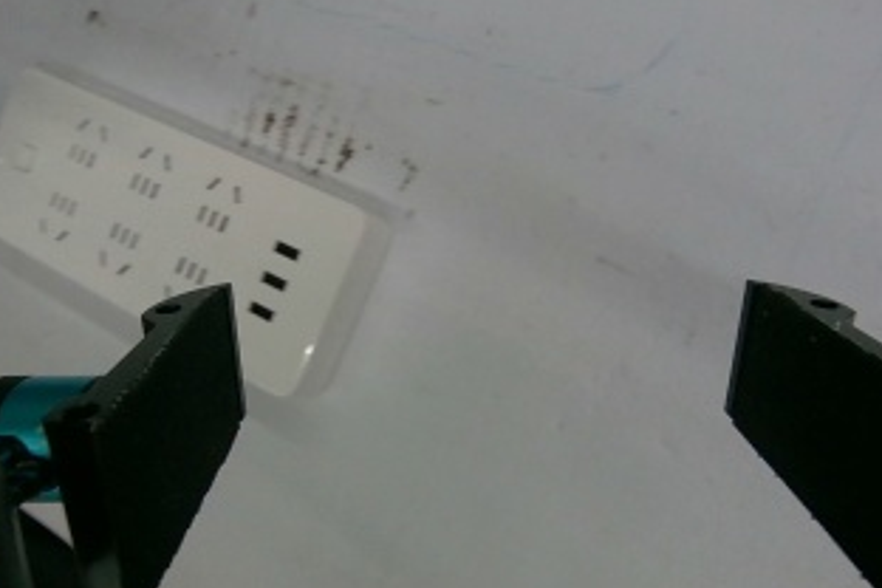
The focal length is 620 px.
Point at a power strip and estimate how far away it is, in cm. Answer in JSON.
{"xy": [120, 196], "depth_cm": 28.8}
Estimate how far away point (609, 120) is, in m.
0.26
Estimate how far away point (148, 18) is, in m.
0.33
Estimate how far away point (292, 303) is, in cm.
25.7
